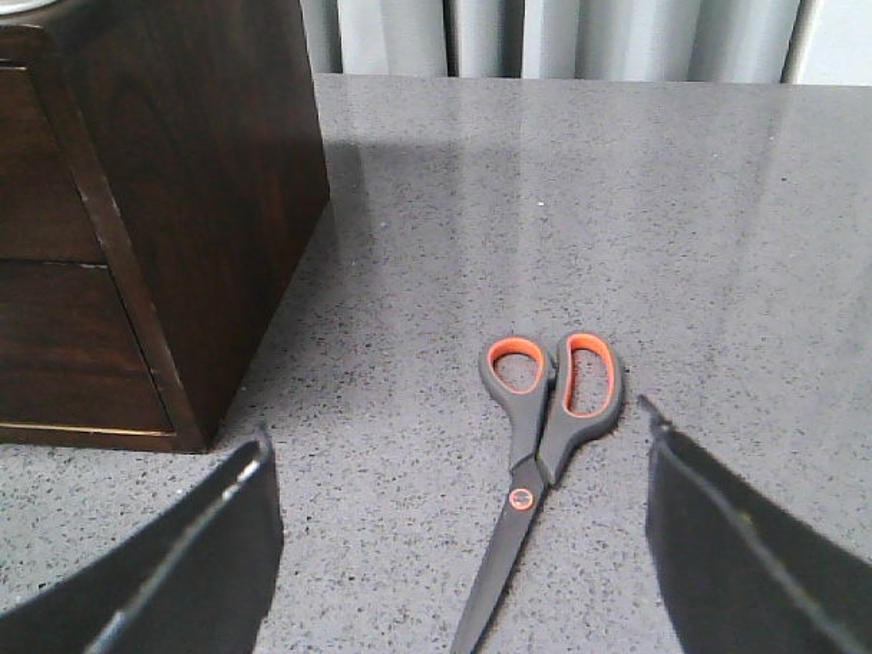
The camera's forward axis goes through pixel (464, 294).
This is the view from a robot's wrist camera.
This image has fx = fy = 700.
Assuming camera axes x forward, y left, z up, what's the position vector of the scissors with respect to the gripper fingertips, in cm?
(22.2, -3.7, -4.0)
